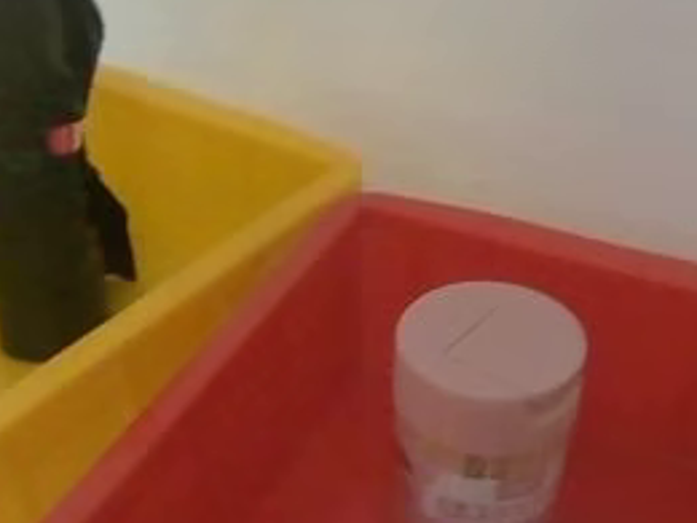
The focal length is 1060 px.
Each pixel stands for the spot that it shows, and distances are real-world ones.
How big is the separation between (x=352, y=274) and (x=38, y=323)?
0.377ft

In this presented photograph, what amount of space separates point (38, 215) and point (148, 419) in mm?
113

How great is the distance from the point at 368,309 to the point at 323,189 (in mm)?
44

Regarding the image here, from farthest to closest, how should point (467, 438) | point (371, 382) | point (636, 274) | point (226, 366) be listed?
point (371, 382) → point (636, 274) → point (226, 366) → point (467, 438)

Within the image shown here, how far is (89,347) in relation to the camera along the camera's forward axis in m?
0.290

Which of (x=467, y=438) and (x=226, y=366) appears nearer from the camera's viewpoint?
(x=467, y=438)

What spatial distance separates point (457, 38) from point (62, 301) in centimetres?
17.8

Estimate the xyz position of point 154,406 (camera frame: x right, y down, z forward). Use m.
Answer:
(-0.050, 0.038, 0.271)

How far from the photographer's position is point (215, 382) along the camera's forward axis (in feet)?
0.926

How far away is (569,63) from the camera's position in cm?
39.1

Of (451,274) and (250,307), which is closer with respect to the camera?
(250,307)

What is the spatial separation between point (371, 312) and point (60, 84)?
124 millimetres

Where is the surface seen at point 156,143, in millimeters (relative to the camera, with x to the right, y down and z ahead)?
(-75, -45, 416)

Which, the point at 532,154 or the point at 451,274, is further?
the point at 532,154

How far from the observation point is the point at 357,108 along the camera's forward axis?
45.8 cm

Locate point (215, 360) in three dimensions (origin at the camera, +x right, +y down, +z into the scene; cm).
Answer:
(-3.6, 2.7, 28.6)

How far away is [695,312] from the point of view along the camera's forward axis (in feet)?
1.032

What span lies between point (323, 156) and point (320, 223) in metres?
0.042

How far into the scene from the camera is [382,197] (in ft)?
1.147

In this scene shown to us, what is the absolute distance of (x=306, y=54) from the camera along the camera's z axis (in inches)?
18.17

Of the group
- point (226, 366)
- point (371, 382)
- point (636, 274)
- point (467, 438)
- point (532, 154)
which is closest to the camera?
point (467, 438)

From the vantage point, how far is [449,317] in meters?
0.274

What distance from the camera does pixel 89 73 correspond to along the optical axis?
0.340 m
